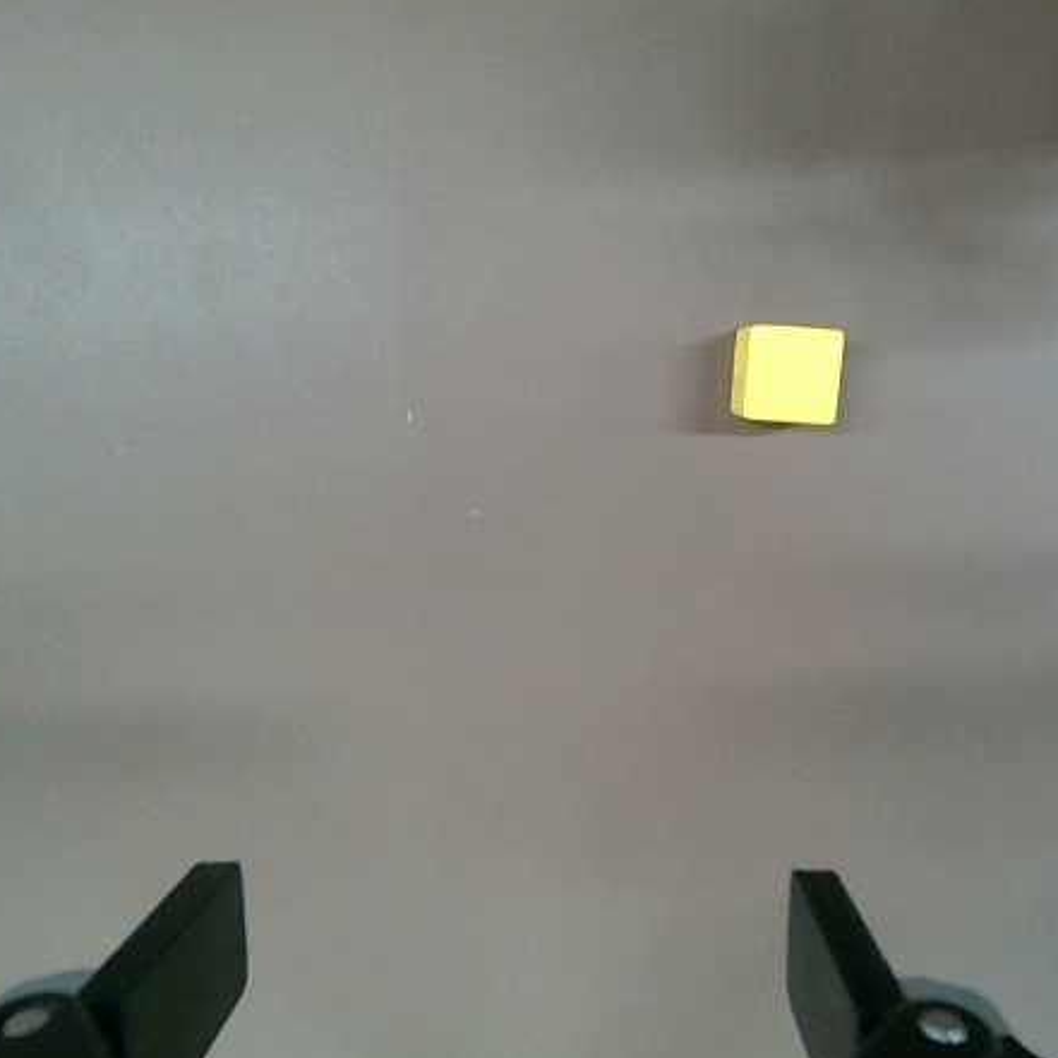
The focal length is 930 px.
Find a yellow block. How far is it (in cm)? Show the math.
Pixel: (785, 365)
Edge pixels: (736, 371), (841, 378)
Span in pixels = √((841 - 736)² + (378 - 371)²) = 105 px
Actual span ≈ 5.6 cm
Depth = focal length × actual span / span in pixels = 930 × 5.6 / 105 = 49.6 cm
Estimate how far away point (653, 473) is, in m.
0.548
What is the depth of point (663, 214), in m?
0.519
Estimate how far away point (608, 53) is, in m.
0.502
